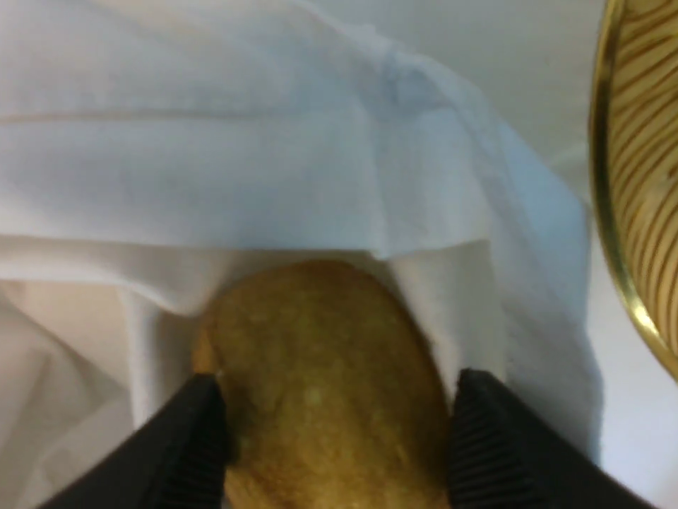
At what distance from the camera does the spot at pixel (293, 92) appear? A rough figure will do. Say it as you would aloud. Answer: Fourteen centimetres.
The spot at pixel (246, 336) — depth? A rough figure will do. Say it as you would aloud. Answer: Twelve centimetres.
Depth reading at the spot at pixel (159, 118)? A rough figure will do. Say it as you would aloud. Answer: Fourteen centimetres.
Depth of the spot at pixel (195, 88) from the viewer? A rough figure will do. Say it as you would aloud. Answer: Fourteen centimetres.
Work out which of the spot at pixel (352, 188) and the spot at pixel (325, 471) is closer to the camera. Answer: The spot at pixel (325, 471).
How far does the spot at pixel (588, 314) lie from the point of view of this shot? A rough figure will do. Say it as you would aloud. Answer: Seventeen centimetres.
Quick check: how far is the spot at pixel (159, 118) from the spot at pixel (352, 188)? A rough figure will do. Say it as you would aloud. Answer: Four centimetres.
